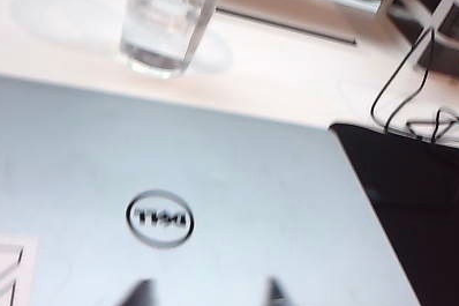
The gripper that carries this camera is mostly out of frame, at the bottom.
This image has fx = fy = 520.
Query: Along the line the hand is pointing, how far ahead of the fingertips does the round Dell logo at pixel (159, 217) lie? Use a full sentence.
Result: Ignoring sideways offset, the round Dell logo at pixel (159, 217) is ahead of the fingertips along the gripper's pointing direction by 16.6cm.
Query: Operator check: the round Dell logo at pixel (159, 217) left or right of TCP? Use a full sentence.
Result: From the hand's current position, the round Dell logo at pixel (159, 217) is to the left.
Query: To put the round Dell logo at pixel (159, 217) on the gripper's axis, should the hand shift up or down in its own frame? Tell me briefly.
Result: It's down.
